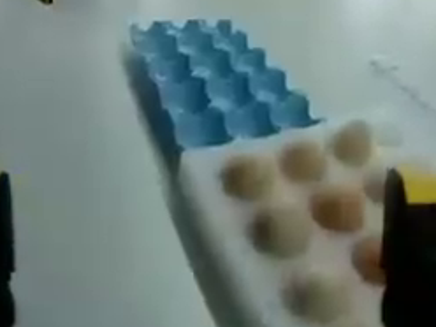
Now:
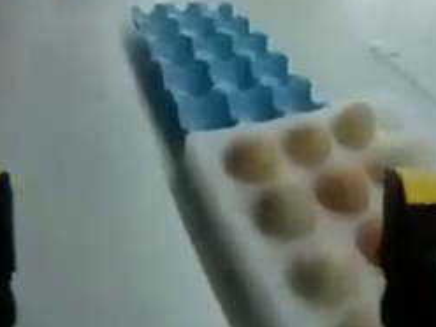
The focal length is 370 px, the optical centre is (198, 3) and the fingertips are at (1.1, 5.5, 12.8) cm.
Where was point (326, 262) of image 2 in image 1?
[320, 281]
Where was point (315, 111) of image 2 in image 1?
[312, 127]
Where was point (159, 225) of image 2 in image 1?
[155, 243]
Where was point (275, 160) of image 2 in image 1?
[270, 177]
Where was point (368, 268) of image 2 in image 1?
[363, 285]
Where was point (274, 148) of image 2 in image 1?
[270, 165]
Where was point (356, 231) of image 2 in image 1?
[351, 249]
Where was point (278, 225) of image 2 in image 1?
[273, 244]
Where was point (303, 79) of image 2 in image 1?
[301, 95]
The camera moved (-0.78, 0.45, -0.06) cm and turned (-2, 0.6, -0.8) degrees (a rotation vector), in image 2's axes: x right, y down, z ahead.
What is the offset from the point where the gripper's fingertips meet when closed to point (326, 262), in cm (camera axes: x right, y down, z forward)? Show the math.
Same point in image 1: (320, 281)
Lens distortion: significant, but it mostly cancels in the depth
Without the rotation = (320, 281) rotated by (2, -0.6, 0.8) degrees = (309, 262)
Parallax in x = 309 - 326 = -17 px
Pixels from centre = 309 - 198 = 111 px
Depth = (focal length * move right - pixels from centre * move ahead) / parallax = (370 * (-0.78) - 111 * (-0.06)) / (-17) = (-288.6 - (-6.66)) / (-17) = -281.94 / (-17) = 16.6 cm
Right of the camera ≈ 7.4 cm
Down from the camera ≈ 15.1 cm
From the fingertips = (right, down, depth) - fingertips = (7.4, 15.1, 16.6) - (1.1, 5.5, 12.8) = (6.3, 9.6, 3.8) cm
Between the fingers? no
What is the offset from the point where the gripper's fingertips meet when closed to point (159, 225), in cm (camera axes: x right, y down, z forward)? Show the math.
Same point in image 1: (155, 243)
Lens distortion: too large to triangulate
Depth ≈ 22.2 cm
Right of the camera ≈ -2.7 cm
Down from the camera ≈ 15.5 cm
From the fingertips = (right, down, depth) - fingertips = (-2.7, 15.5, 22.2) - (1.1, 5.5, 12.8) = (-3.8, 10.0, 9.4) cm
Between the fingers? no
